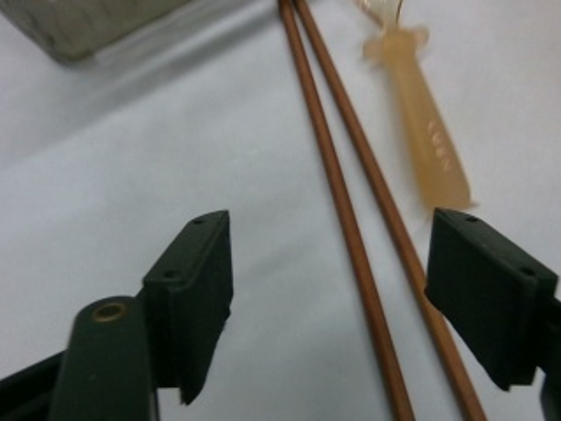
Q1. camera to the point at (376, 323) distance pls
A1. around 143mm

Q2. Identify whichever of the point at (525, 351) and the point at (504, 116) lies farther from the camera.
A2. the point at (504, 116)

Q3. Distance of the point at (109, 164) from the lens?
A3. around 152mm

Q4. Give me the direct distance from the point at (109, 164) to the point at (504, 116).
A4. around 165mm

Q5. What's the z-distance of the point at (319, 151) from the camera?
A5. around 155mm

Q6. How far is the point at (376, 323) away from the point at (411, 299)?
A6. around 17mm

